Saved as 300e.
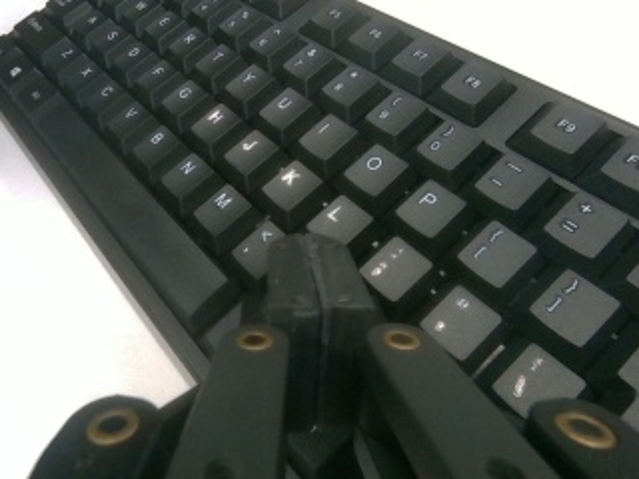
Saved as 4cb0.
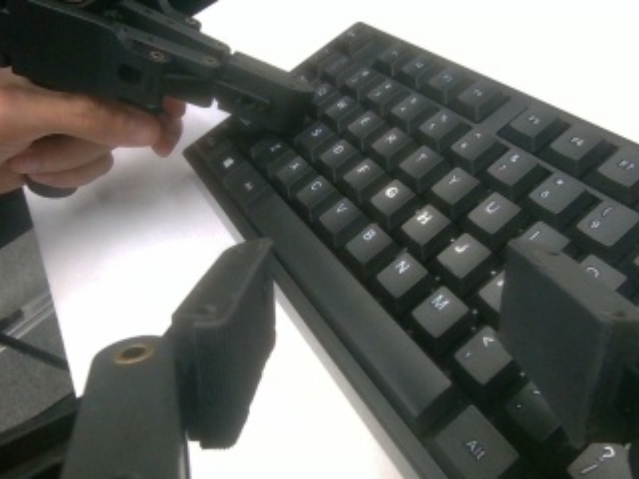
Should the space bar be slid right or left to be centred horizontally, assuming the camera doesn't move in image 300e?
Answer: right
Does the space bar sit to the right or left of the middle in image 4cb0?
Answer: right
